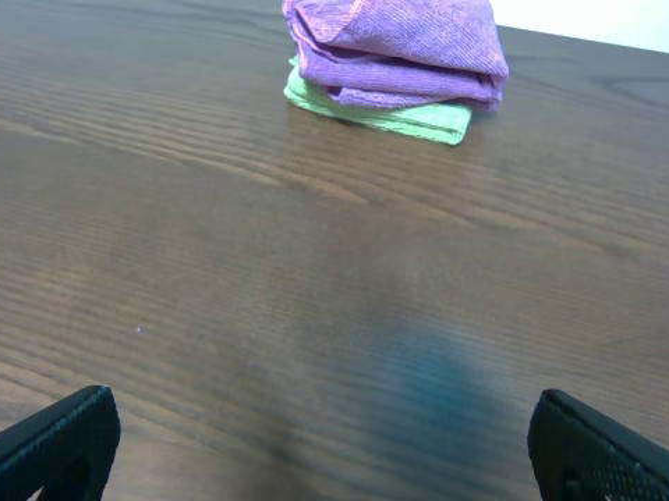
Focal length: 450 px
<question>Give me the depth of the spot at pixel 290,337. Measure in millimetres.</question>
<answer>241 millimetres</answer>
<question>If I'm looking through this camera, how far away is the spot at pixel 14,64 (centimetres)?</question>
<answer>39.3 centimetres</answer>
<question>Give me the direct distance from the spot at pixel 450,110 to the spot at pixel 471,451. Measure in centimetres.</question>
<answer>25.2 centimetres</answer>
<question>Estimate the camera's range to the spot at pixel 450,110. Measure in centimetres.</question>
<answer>35.7 centimetres</answer>
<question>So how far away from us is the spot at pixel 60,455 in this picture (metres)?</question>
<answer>0.075 metres</answer>
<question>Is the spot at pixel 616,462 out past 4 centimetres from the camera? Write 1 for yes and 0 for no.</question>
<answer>1</answer>
